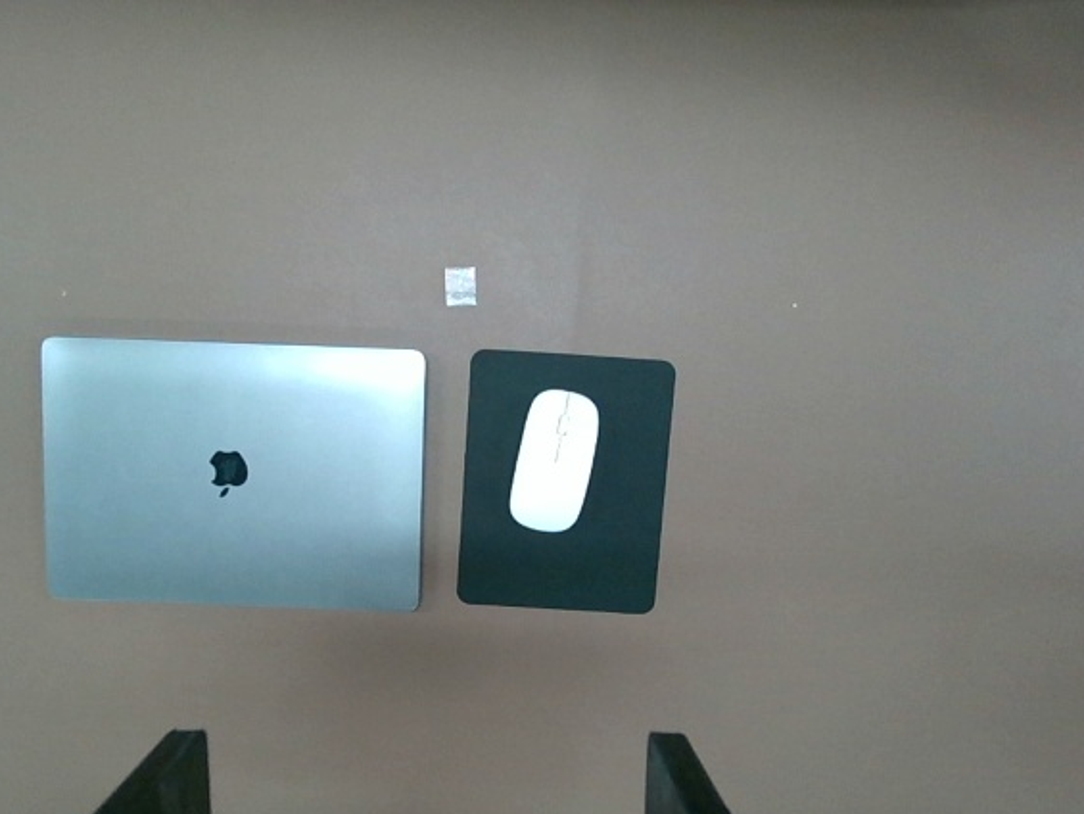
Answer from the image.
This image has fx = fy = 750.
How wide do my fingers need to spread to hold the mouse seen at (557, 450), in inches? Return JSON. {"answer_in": 2.3}
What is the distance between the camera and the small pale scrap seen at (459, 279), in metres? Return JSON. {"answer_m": 0.586}
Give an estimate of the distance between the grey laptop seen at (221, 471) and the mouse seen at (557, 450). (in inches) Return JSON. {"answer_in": 10.6}
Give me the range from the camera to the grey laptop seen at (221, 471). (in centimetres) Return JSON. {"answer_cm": 59.5}
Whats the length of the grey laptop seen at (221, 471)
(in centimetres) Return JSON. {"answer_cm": 30.4}
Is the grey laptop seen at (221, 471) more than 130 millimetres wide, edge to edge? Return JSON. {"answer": true}
